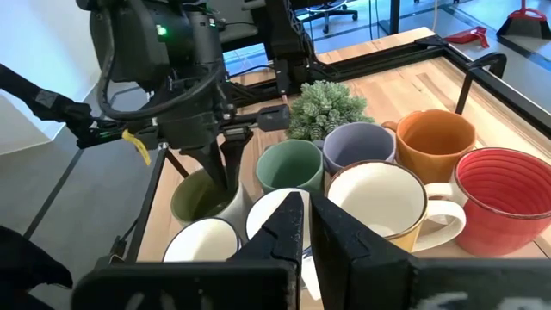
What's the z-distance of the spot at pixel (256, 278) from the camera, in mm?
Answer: 35
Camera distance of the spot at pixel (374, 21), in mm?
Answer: 2914
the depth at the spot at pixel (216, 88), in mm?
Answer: 278
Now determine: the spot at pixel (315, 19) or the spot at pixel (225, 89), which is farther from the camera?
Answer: spot at pixel (315, 19)
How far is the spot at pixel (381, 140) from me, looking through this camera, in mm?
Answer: 362
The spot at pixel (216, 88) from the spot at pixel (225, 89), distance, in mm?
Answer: 33
